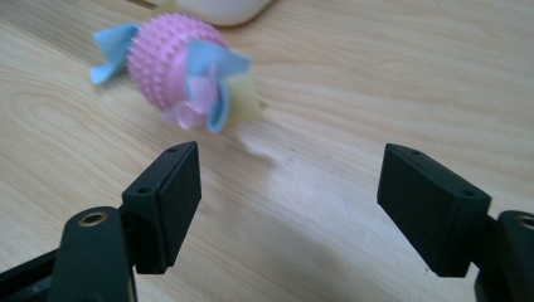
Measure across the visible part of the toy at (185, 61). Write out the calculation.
Physical size ~ 5.3 cm
Opposite edges: (160, 110), (205, 23)
Apparent size = sqrt((205 - 160)**2 + (110 - 23)**2) = 98 px
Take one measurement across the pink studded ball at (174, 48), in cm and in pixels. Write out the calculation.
Physical size ~ 5.0 cm
Opposite edges: (141, 91), (198, 19)
Apparent size = sqrt((198 - 141)**2 + (91 - 19)**2) = 92 px
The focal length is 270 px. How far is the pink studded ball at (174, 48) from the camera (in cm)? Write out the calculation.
Distance from the camera = focal length * physical size / apparent size = 270 * 5.0 / 92 = 14.7 cm
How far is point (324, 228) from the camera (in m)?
0.139
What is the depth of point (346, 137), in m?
0.167
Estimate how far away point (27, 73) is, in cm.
20.6
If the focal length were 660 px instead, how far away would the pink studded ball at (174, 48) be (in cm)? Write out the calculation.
Distance from the camera = focal length * physical size / apparent size = 660 * 5.0 / 92 = 35.9 cm
